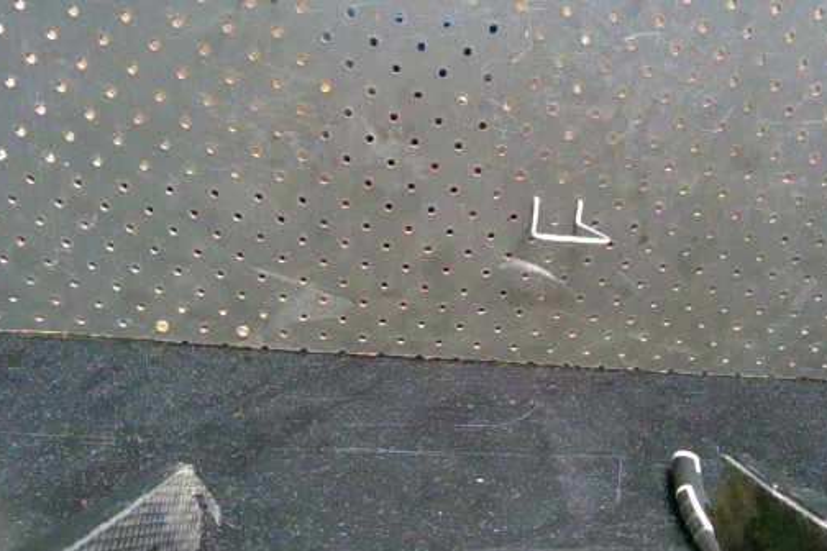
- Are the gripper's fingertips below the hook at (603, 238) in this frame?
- Yes.
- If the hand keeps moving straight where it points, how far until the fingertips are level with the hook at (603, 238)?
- 0.254 m.
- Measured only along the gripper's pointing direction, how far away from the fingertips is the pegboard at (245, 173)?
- 0.239 m.
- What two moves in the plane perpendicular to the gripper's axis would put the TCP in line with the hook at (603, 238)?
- 0.085 m to the right, 0.044 m down.
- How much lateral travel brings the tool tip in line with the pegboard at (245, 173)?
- 0.134 m to the left.
